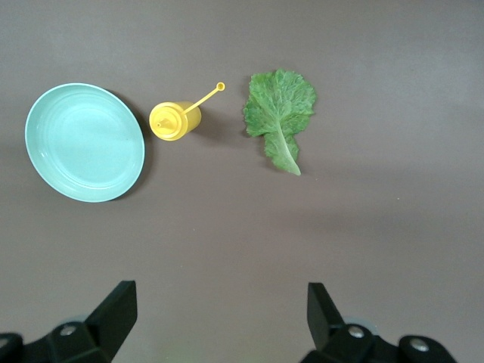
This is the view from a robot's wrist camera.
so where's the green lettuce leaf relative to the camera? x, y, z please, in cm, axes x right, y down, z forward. (5.4, -11.6, 46.9)
